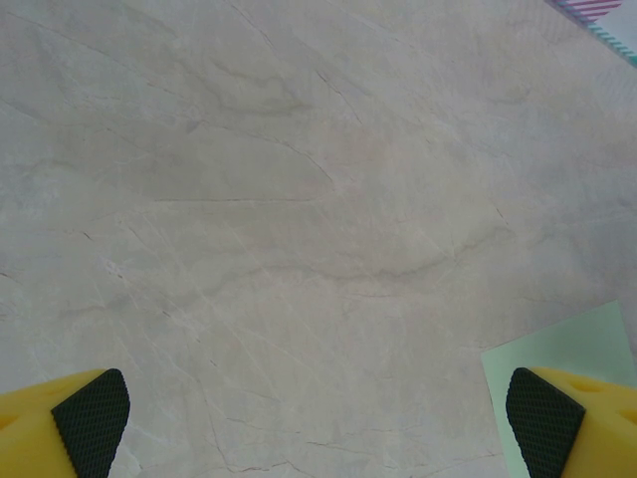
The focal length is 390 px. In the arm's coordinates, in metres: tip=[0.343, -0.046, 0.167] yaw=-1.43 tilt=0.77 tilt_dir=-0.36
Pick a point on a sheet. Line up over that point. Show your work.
Sheet: at (572, 344)
Where the gripper would land: (205, 350)
Offset right in the picture ~ 0.323 m
Offset up in the picture ~ -0.007 m
Picture right, in the arm's axes = (cos(yaw), sin(yaw)) = (cos(-1.43), sin(-1.43)) = (0.140, -0.990)
Picture up, in the arm's axes = (-sin(yaw), cos(yaw)) = (0.990, 0.140)
Move = offset right * picture right + offset up * picture up = 0.323 * (0.140, -0.990) + (-0.007) * (0.990, 0.140) = (0.038, -0.321) m
New position = tip + move = (0.343, -0.046) + (0.038, -0.321) = (0.381, -0.367) m
Length of the move = sqrt(0.038**2 + (-0.321)**2) = 0.323 m
Lined up already (within 0.02 m)? 0.323 >= 0.02, so no
